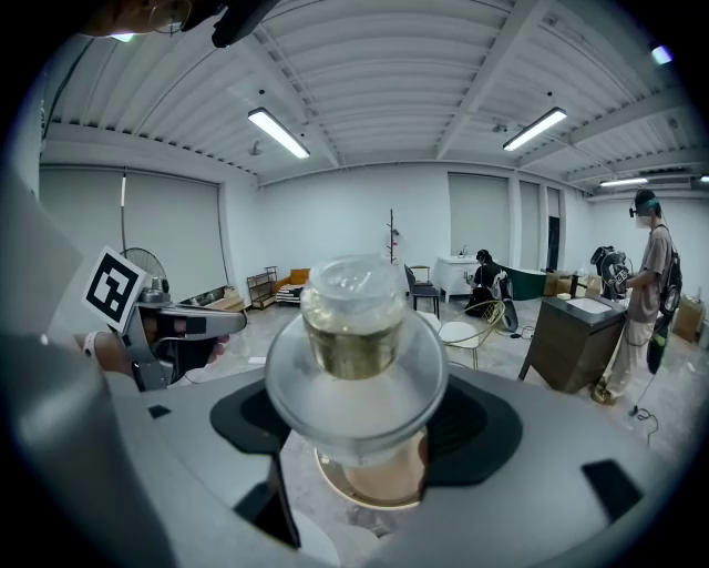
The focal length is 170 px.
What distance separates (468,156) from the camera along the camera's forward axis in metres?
2.415

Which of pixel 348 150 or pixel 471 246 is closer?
pixel 348 150

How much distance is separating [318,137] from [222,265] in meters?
2.821

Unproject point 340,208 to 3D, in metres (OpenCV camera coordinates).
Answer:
(-0.345, -1.519, 3.227)

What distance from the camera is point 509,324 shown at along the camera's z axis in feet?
6.035

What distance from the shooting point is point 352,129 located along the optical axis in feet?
6.482

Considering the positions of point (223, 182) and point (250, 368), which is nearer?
point (250, 368)

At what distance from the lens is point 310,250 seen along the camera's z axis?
3.508 metres

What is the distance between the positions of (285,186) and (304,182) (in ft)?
1.525

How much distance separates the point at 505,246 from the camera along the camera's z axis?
9.601 feet

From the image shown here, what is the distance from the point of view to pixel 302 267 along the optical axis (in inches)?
142.78

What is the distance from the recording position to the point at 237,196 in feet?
8.961

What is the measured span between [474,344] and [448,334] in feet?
0.713

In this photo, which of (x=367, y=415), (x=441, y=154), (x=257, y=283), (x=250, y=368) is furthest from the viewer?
(x=257, y=283)

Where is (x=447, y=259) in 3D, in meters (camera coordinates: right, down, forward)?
(1.671, -0.449, 2.915)

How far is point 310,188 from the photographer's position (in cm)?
320.3

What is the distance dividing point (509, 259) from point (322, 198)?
13.998ft
